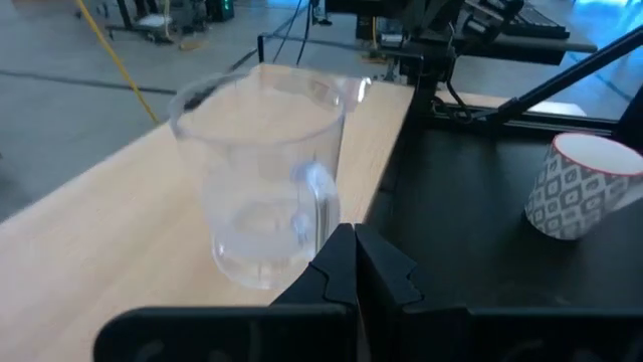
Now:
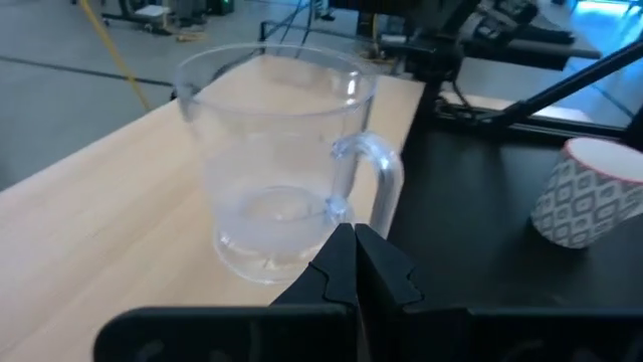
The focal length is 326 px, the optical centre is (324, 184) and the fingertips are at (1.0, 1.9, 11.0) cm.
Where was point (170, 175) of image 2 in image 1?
[177, 187]
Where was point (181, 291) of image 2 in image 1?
[183, 296]
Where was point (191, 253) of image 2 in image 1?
[193, 262]
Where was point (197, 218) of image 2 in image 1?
[199, 228]
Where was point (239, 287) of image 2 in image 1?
[237, 291]
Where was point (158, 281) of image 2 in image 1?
[161, 289]
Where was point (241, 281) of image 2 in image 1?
[238, 286]
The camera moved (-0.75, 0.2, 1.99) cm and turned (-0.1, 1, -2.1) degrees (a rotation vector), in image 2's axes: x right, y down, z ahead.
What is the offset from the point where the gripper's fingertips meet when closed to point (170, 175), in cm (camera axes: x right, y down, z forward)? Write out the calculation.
In image 1: (177, 187)
Lens distortion: small
Corrected for the turn = (177, 187) rotated by (0.1, -1, 2.1) degrees = (170, 181)
Disparity in y = 181 − 175 = 6 px, too small to triangulate
Estimated depth ≈ 20.3 cm
Right of the camera = (x − centre x) × depth / focal length = (170 − 324) × 20.3 / 326 = -9.6 cm
Down from the camera = (y − centre y) × depth / focal length = (175 − 184) × 20.3 / 326 = -0.6 cm
Offset = (right, down, depth) − fingertips = (-9.6, -0.6, 20.3) − (1.0, 1.9, 11.0) = (-10.6, -2.5, 9.3) cm
Would closing now pinch that exact spot? no
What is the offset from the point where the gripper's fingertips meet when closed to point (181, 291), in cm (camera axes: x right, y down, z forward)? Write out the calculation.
In image 1: (183, 296)
Lens distortion: small
Corrected for the turn = (183, 296) rotated by (0.1, -1, 2.1) degrees = (172, 291)
Disparity in x = 172 − 181 = -9 px, too small to triangulate
Estimated depth ≈ 14.3 cm
Right of the camera = (x − centre x) × depth / focal length = (181 − 324) × 14.3 / 326 = -6.3 cm
Down from the camera = (y − centre y) × depth / focal length = (291 − 184) × 14.3 / 326 = 4.7 cm
Offset = (right, down, depth) − fingertips = (-6.3, 4.7, 14.3) − (1.0, 1.9, 11.0) = (-7.3, 2.8, 3.3) cm
Would closing now pinch that exact spot? no
